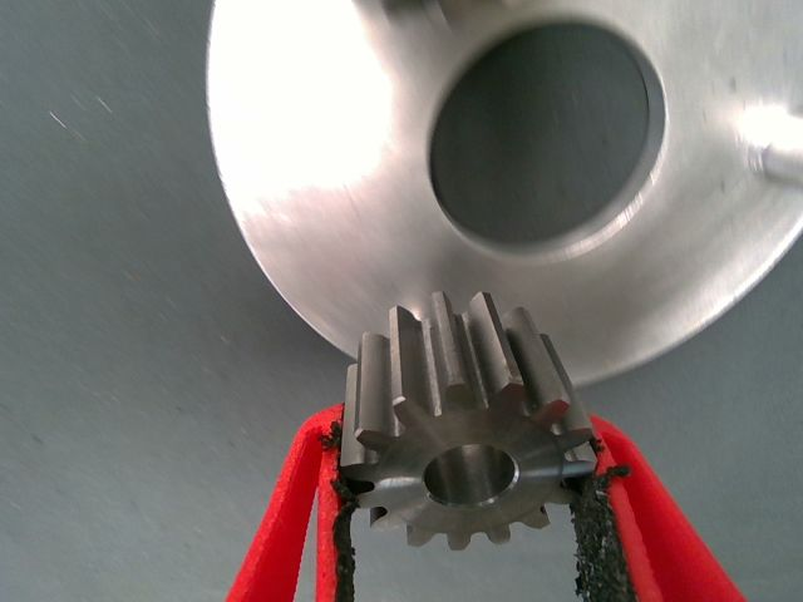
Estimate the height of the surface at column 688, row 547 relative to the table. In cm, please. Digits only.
7.4

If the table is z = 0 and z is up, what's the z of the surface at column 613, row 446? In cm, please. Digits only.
5.6

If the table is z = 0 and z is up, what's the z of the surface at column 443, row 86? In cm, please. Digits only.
0.0

